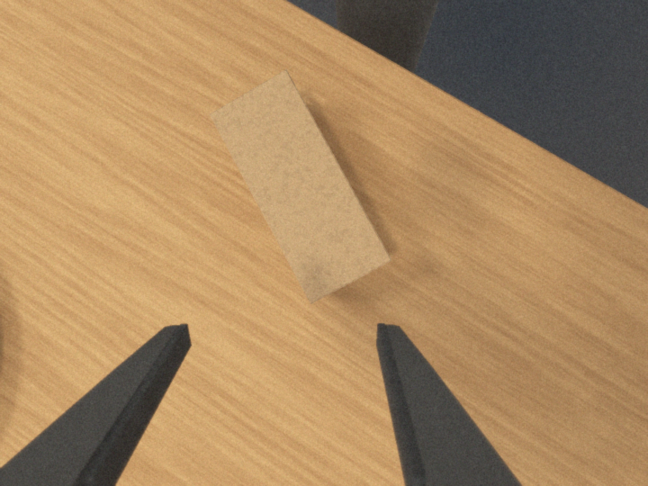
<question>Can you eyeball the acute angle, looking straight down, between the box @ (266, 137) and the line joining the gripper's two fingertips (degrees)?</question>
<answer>~62°</answer>
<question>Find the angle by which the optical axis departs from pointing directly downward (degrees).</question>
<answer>~5°</answer>
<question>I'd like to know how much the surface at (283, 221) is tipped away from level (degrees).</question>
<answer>~0°</answer>
